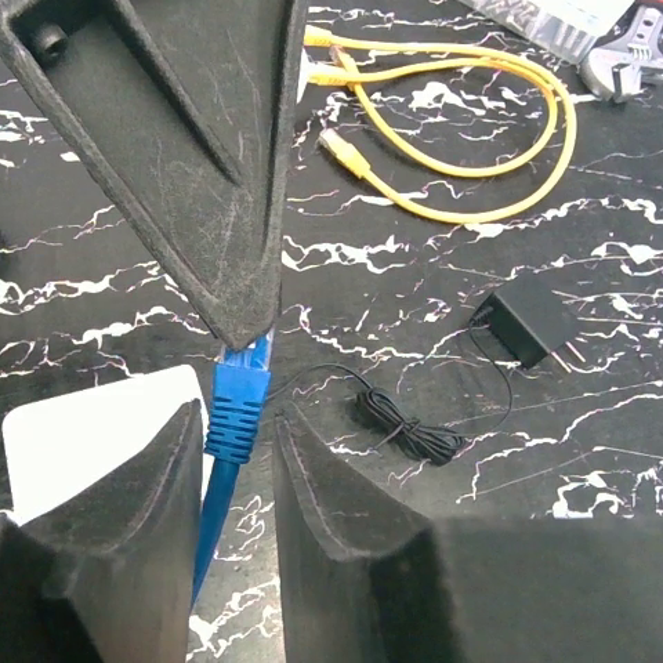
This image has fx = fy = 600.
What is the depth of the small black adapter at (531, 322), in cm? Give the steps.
True size ≈ 4.9 cm
Endpoints: (494, 292), (560, 347)
Size in the image = sqrt((560 - 494)^2 + (347 - 292)^2) = 86 px
Distance from the camera = focal length * true size / size in the image = 600 * 4.9 / 86 = 34.2 cm
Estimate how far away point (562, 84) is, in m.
0.475
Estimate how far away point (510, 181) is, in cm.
42.8
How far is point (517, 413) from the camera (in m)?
0.352
